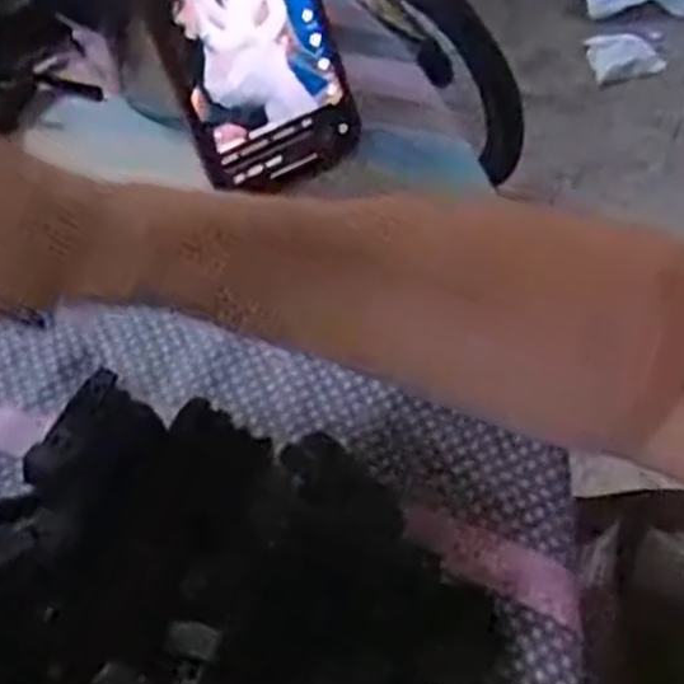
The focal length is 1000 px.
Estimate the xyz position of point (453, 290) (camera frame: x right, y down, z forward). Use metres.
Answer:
(0.036, -0.017, 0.331)

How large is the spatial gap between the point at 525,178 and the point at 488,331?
1428 mm

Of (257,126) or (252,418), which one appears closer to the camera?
(252,418)

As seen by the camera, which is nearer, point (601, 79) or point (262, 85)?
point (262, 85)

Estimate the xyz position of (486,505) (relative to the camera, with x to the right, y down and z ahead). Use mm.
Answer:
(48, 55, 346)

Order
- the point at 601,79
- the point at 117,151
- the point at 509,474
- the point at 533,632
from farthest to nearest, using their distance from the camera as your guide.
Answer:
the point at 601,79
the point at 117,151
the point at 509,474
the point at 533,632

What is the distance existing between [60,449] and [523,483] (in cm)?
15.9

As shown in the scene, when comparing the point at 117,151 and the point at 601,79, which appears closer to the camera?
the point at 117,151

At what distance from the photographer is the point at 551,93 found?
1.832 metres

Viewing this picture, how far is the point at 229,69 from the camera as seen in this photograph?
41.4 centimetres

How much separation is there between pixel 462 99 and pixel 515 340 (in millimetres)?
1051

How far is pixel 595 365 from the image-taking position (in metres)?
0.330

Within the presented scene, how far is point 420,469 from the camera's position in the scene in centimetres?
35.3

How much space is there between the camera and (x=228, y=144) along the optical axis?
16.75 inches

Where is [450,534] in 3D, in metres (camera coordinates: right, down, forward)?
(0.035, 0.063, 0.338)

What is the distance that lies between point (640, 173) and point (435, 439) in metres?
1.441

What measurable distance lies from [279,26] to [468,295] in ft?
0.542

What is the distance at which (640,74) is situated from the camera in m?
1.796

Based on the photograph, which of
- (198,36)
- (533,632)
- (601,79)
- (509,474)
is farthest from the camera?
(601,79)

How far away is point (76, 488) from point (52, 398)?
58 millimetres

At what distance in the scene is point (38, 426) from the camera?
0.366m

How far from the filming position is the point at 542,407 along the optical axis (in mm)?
330

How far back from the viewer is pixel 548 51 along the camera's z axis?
1855mm
